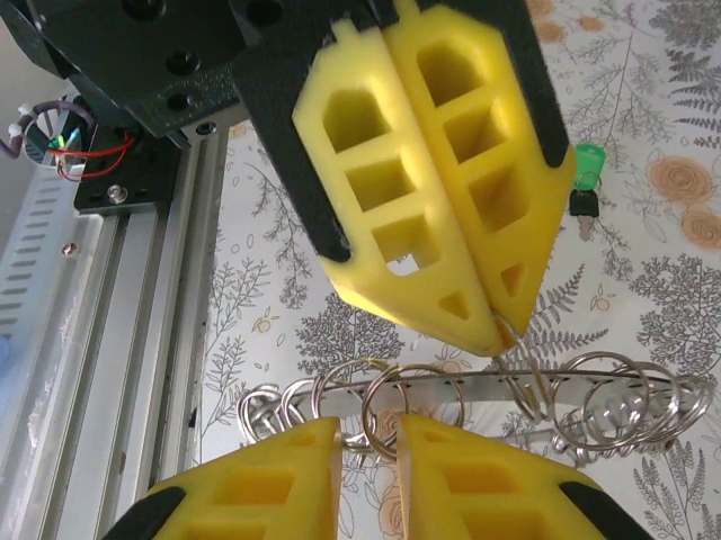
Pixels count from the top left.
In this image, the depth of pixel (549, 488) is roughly 61 millimeters.
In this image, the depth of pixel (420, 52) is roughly 74 millimeters.
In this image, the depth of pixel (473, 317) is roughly 81 millimeters.
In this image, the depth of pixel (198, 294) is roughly 288 millimeters.
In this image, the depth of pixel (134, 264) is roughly 300 millimeters.
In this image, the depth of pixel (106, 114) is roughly 328 millimeters.
